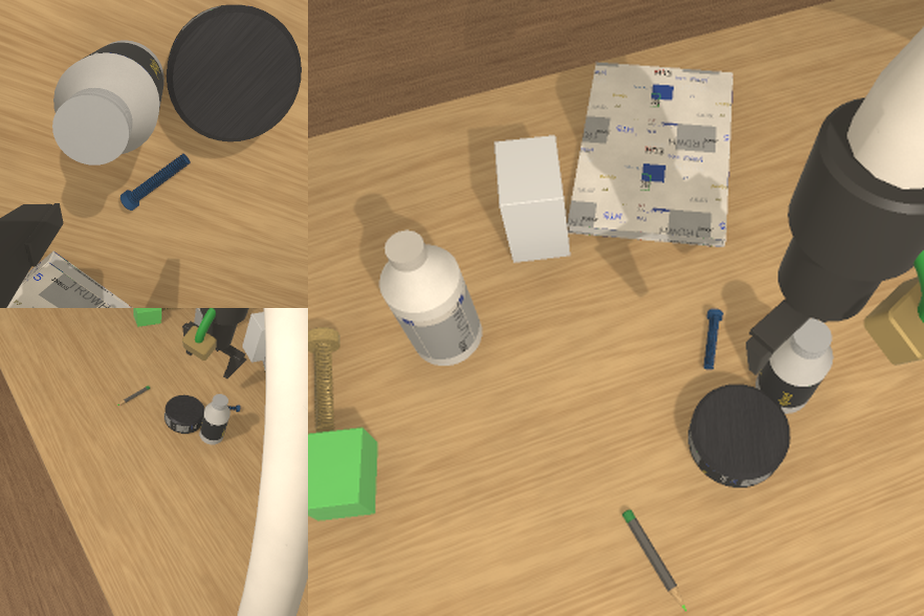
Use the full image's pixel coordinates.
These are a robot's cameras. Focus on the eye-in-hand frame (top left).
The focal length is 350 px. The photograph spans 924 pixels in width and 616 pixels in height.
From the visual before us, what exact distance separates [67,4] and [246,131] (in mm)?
140

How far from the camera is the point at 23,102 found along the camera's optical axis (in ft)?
0.85

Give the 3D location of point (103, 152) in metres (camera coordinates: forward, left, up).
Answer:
(0.150, 0.021, 0.001)

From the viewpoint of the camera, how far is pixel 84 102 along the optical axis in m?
0.14

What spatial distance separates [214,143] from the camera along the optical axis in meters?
0.26

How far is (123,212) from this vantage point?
29.2cm

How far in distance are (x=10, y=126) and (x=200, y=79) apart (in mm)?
145

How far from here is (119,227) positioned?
0.977 ft

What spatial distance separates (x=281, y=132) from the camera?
0.838 ft

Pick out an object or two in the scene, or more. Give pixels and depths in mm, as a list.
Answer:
- bottle (108, 103): 141 mm
- can (233, 72): 206 mm
- bolt (153, 182): 265 mm

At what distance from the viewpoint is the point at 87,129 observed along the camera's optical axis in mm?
146

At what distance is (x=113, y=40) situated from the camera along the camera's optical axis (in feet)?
0.78

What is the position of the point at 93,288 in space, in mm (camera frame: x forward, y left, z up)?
(317, 51, -117)

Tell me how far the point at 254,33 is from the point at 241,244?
0.18m
